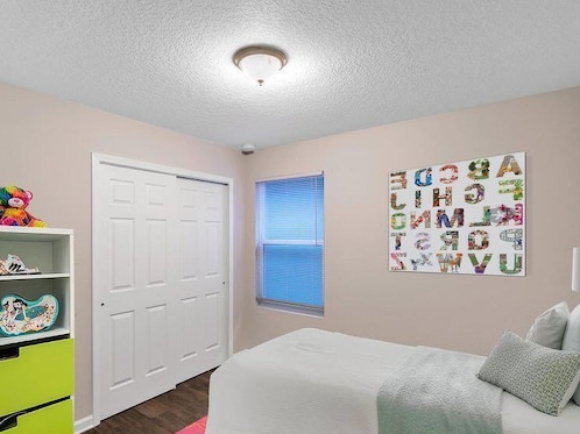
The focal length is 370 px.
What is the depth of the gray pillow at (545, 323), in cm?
173.9
